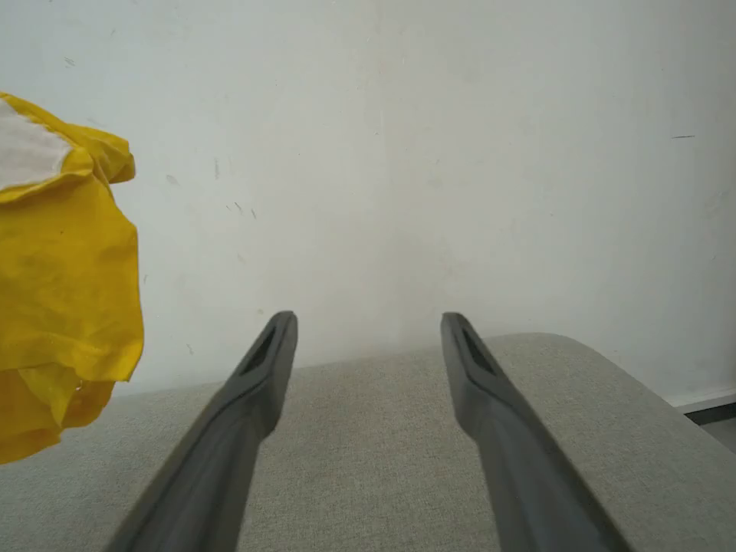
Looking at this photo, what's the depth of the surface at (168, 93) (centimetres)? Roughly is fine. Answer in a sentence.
The estimated depth of the surface at (168, 93) from the camera is 47 centimetres.
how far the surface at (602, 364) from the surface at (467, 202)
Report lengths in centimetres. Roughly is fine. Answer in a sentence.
Measured point to point, the surface at (602, 364) and the surface at (467, 202) are 27 centimetres apart.
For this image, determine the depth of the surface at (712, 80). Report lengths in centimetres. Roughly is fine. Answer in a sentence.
The z-distance from the camera to the surface at (712, 80) is 51 centimetres.
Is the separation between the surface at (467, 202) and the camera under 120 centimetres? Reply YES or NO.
YES
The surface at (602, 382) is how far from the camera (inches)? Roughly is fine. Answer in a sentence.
From where the picture was taken, the surface at (602, 382) is about 16 inches away.
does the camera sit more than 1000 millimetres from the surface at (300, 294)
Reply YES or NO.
NO
